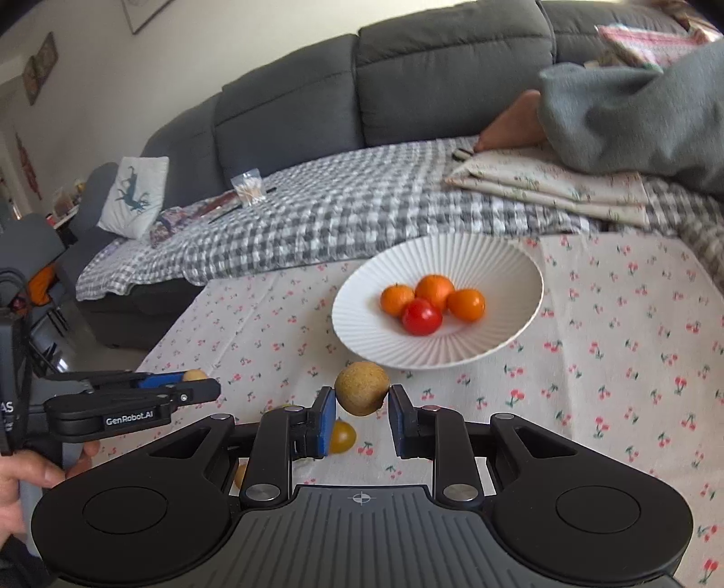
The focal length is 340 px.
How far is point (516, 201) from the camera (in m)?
0.419
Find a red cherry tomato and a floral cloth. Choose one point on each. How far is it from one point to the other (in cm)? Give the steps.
Red cherry tomato: pixel (421, 317), depth ≈ 31.5 cm
Floral cloth: pixel (616, 364), depth ≈ 22.9 cm
Gap across the image ≈ 17.0 cm
Depth gap = 31.5 − 22.9 = 8.6 cm
Total distance = √(gap across the image² + depth gap²) = √(17.0² + 8.6²) = 19.1 cm
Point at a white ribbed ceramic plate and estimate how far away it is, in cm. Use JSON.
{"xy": [488, 264], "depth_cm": 35.6}
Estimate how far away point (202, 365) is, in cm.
42.3
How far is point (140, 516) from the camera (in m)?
0.042
